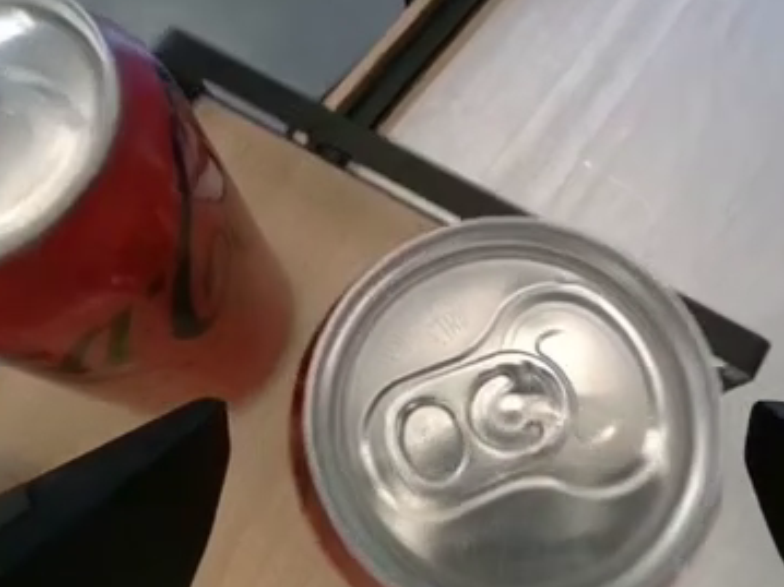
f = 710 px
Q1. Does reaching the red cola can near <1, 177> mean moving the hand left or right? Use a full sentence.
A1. The red cola can near <1, 177> lies to the gripper's left.

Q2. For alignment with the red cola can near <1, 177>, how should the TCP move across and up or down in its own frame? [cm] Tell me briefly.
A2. You'd move 6.9 cm to the left and 3.9 cm up.

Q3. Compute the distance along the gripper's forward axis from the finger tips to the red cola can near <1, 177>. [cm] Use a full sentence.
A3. The axial distance from the jaws to the red cola can near <1, 177> is 0.8 cm.

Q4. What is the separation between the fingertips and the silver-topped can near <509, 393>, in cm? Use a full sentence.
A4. The distance from the fingertips to the silver-topped can near <509, 393> is 2.4 cm.

